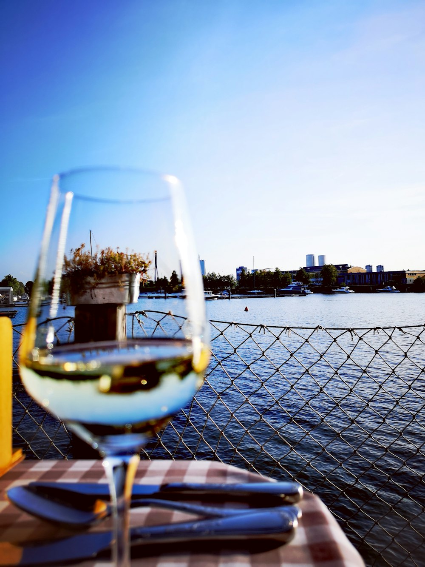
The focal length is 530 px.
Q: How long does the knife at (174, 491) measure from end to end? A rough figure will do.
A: 185 mm.
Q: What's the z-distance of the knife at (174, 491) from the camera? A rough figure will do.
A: 364 mm.
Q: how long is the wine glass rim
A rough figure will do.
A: 71 mm.
